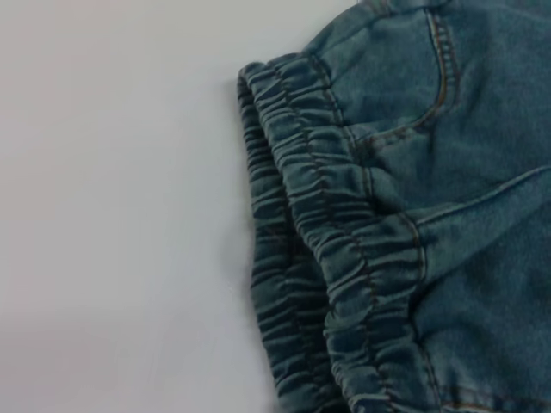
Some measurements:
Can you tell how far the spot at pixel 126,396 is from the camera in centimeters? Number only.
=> 23.5
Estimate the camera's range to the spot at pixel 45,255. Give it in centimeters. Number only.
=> 26.5
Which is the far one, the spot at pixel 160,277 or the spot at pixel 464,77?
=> spot at pixel 464,77
